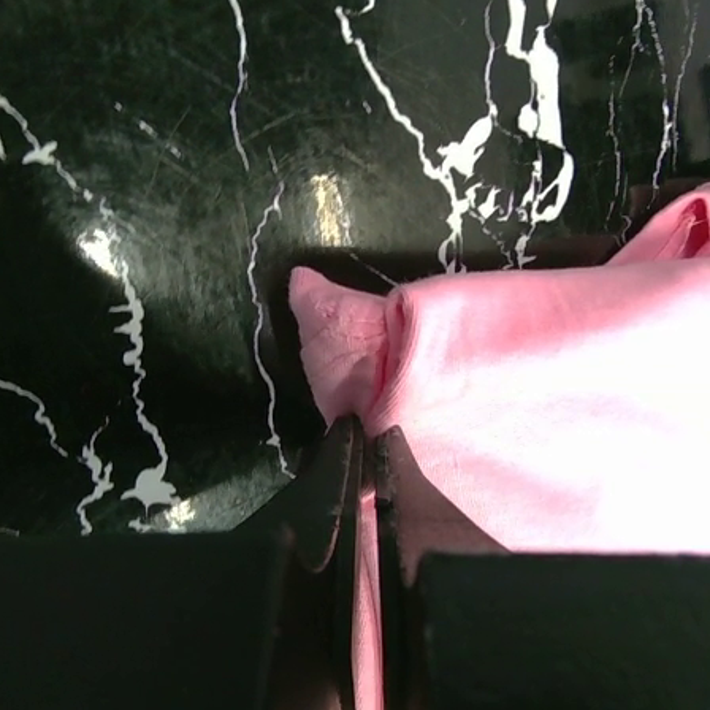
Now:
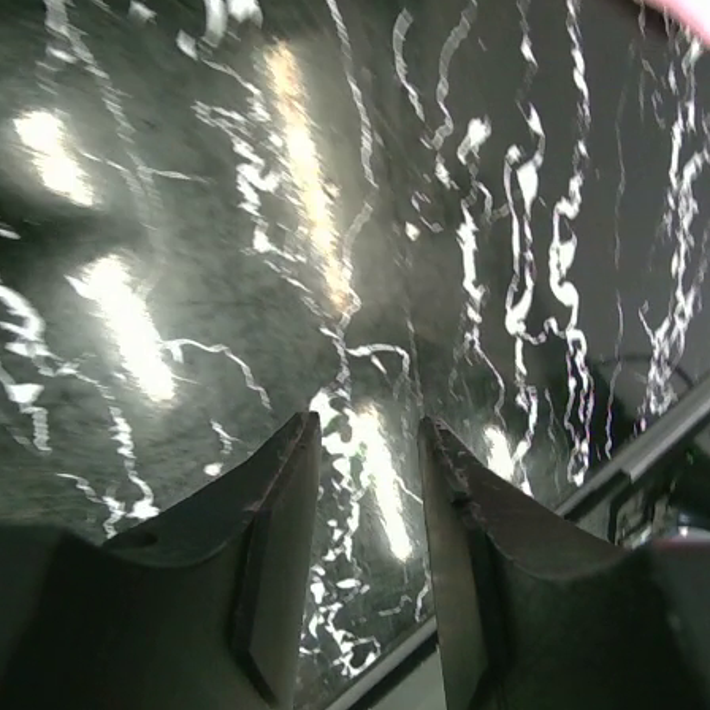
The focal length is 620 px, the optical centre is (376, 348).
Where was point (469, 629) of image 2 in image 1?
on the gripper
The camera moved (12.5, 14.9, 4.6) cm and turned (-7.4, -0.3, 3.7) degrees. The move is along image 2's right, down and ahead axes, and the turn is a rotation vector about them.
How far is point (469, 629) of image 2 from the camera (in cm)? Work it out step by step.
Match in image 1: it moves with the camera, so can't triangulate
Estimated depth ≈ 6.1 cm
